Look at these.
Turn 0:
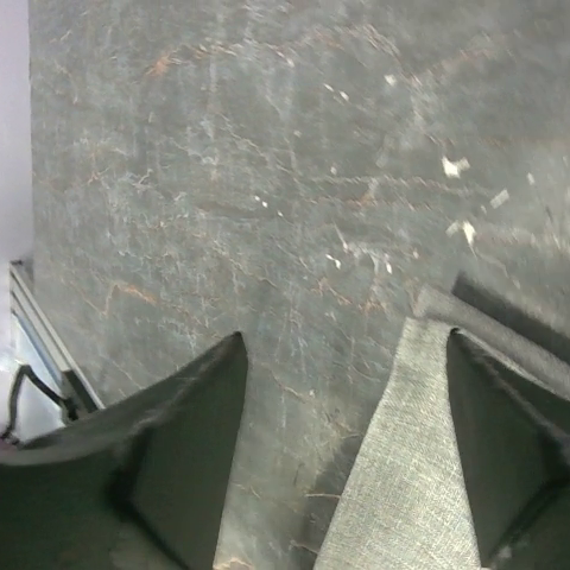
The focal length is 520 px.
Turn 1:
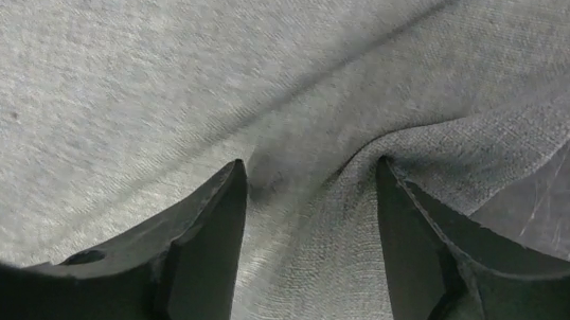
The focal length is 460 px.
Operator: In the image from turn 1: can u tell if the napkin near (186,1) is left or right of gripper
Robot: Left
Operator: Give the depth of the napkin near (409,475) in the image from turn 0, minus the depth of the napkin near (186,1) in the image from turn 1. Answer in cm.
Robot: 7.1 centimeters
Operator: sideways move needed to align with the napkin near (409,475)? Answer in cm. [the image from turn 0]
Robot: 2.7 centimeters to the right
